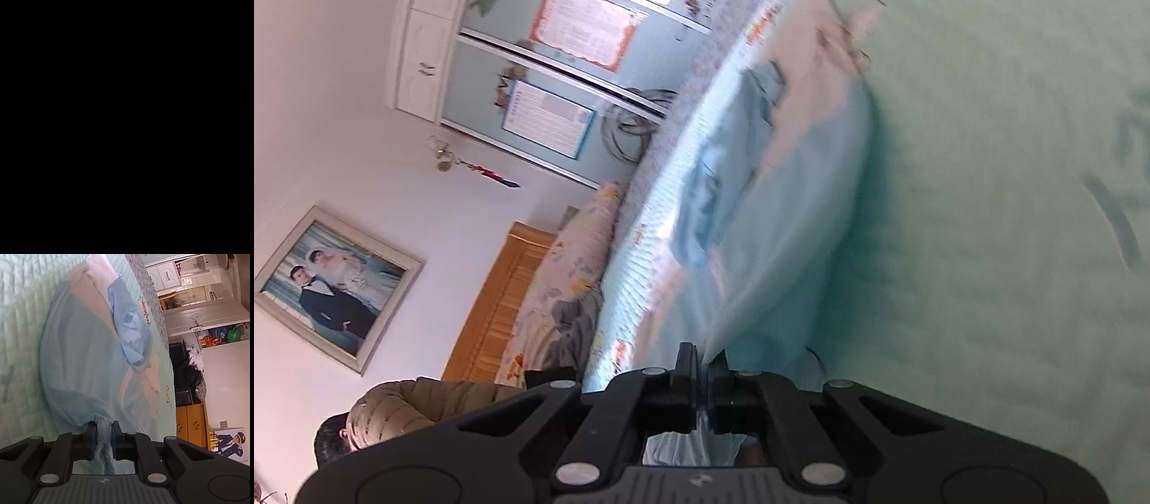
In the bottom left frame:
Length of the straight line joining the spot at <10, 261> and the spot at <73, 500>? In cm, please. Approx. 22.1 cm.
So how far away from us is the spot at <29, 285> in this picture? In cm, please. Approx. 16.9 cm.
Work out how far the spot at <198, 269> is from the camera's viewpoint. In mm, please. Approx. 2467 mm.
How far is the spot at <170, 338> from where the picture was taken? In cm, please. Approx. 273.2 cm.
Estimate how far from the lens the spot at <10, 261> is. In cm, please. Approx. 14.1 cm.
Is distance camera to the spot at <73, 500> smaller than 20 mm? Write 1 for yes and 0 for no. 0
